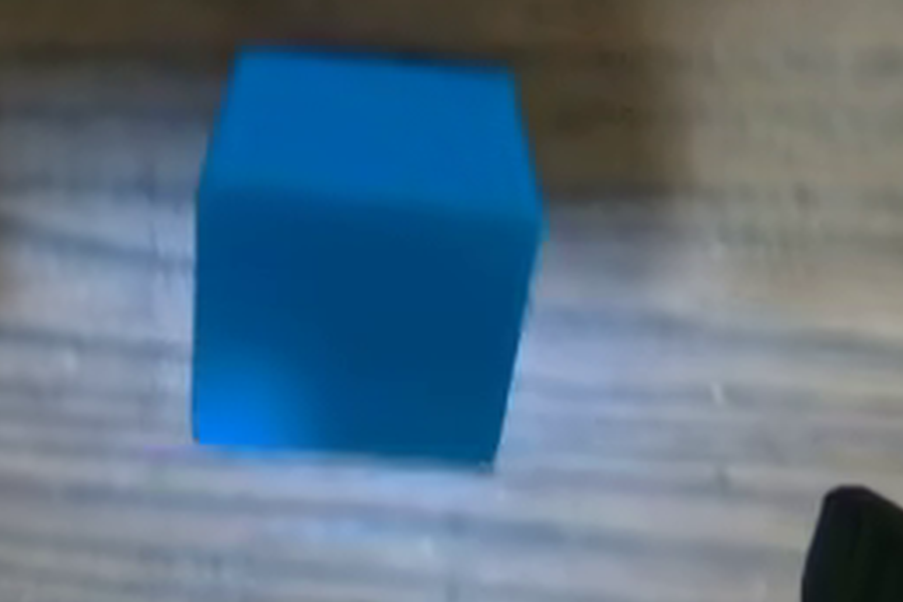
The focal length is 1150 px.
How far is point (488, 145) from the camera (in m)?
0.096
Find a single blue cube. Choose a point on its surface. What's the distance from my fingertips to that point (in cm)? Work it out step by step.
Where the fingertips would meet: pixel (365, 543), depth ≈ 9.9 cm
Single blue cube: pixel (369, 302), depth ≈ 9.1 cm
Forward = object depth - fingertip depth = 9.1 - 9.9 = -0.8 cm
Right of the fingertips ≈ 0.0 cm
Down from the fingertips ≈ -2.2 cm
Straight-line distance = √(forward² + right² + down²) = √((-0.8)² + 0.0² + (-2.2)²) = 2.3 cm
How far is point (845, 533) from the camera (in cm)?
8.2
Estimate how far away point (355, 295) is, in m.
0.090
